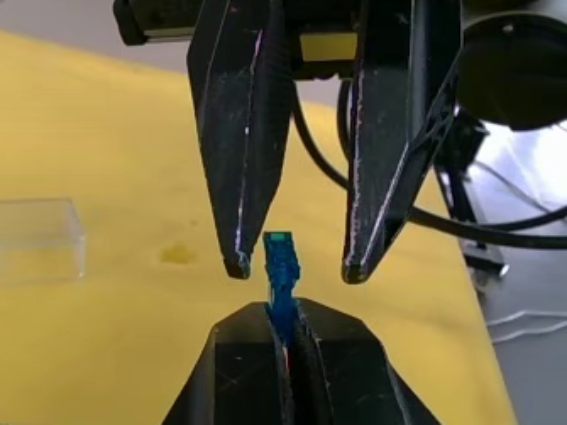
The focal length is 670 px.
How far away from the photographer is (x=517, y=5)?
0.274m

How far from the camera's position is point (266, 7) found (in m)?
0.128

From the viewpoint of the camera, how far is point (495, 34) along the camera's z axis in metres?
0.281

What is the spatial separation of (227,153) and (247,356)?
1.74 inches

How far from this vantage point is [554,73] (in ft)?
0.951

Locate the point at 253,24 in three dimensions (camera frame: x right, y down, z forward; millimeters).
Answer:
(-6, -34, 124)

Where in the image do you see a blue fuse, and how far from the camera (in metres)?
(280, 268), 0.089 metres

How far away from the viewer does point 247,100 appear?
0.112 meters

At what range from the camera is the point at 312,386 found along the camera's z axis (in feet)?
0.238

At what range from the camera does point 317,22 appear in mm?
142

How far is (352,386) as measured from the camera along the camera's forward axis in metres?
0.070

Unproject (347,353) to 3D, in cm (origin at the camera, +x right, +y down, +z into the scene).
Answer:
(0.7, 1.6, 7.6)

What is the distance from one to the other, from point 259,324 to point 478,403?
25.9cm
